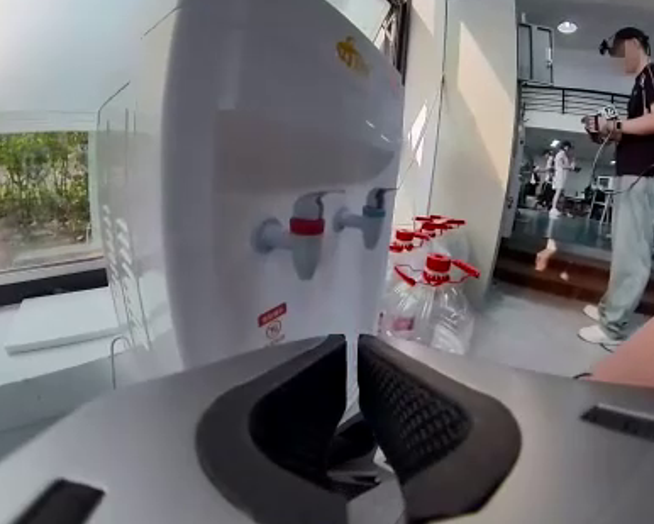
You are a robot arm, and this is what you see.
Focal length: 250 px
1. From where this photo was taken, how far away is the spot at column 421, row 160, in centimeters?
It's roughly 136.4 centimeters from the lens.
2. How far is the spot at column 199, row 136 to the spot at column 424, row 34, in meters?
Around 1.764 meters.
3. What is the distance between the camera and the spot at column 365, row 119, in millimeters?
Looks like 219 millimeters.
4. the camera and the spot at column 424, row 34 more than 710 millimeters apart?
yes
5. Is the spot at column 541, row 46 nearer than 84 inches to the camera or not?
yes
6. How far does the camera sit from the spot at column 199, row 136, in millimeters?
Its depth is about 110 millimeters.
